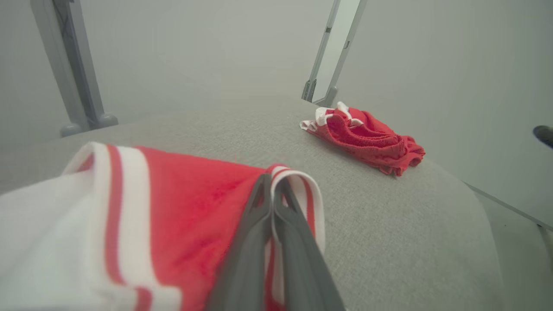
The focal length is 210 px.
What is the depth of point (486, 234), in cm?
26.2
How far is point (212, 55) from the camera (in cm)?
63.5
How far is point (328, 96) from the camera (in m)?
1.114
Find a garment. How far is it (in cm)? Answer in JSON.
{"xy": [344, 125], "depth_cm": 29.9}
